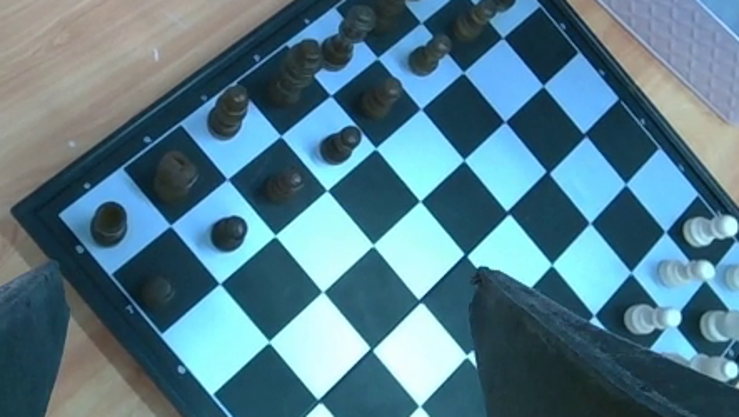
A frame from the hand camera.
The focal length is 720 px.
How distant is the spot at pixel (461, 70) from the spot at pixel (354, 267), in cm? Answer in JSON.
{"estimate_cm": 12.7}
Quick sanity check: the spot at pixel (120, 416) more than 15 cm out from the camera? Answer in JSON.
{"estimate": true}
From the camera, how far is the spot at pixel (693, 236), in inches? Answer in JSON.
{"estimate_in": 17.0}
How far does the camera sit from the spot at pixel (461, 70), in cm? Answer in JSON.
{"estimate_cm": 40.3}
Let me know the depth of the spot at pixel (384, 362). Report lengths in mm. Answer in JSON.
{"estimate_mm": 353}
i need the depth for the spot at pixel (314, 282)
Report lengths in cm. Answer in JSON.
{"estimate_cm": 34.8}
